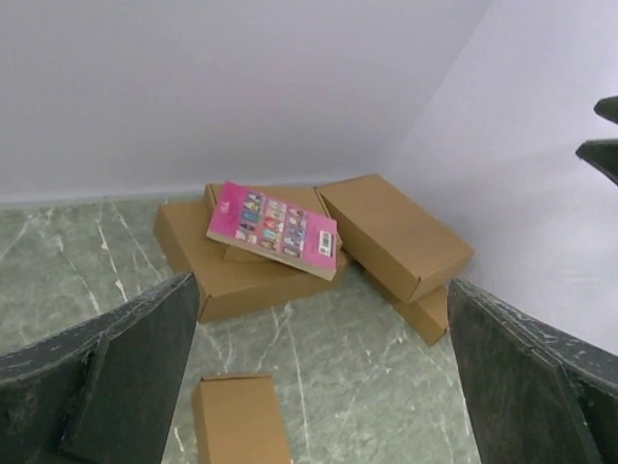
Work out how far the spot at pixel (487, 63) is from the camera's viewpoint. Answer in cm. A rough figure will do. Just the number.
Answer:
88
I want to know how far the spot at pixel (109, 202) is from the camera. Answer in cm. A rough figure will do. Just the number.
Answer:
78
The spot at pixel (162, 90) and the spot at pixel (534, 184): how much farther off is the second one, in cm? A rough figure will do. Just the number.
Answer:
14
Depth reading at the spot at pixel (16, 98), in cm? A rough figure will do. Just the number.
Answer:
61
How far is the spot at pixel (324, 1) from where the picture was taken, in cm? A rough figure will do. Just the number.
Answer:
71
